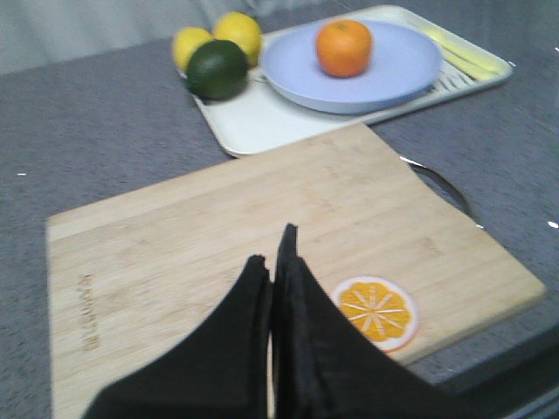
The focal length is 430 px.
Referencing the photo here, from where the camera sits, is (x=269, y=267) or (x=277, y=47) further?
(x=277, y=47)

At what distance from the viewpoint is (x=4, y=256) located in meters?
0.377

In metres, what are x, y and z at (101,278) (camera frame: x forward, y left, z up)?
(0.329, 0.136, -0.068)

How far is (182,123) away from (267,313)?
1.461 ft

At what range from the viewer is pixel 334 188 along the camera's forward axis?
39.0 centimetres

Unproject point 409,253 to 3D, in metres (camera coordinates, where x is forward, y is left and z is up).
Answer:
(0.329, -0.099, -0.049)

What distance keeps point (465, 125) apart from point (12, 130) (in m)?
0.540

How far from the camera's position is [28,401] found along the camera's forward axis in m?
0.278

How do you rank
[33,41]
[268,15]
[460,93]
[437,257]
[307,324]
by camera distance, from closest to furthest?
[307,324] → [437,257] → [460,93] → [33,41] → [268,15]

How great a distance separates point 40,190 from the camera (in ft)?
1.453

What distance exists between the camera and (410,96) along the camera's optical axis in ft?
1.596

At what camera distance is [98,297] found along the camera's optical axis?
1.040ft

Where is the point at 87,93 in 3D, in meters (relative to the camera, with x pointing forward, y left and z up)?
(0.595, 0.265, 0.133)

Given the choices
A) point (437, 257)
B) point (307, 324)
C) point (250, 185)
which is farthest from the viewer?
point (250, 185)

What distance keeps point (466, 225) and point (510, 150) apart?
0.140 meters

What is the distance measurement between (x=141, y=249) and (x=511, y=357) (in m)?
0.284

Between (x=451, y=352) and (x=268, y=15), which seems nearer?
(x=451, y=352)

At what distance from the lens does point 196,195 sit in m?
0.395

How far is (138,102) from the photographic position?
1.863 ft

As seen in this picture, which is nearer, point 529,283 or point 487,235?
point 529,283

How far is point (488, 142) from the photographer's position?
44.8cm

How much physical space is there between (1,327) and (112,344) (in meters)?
0.102

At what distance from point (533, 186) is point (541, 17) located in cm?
41.5
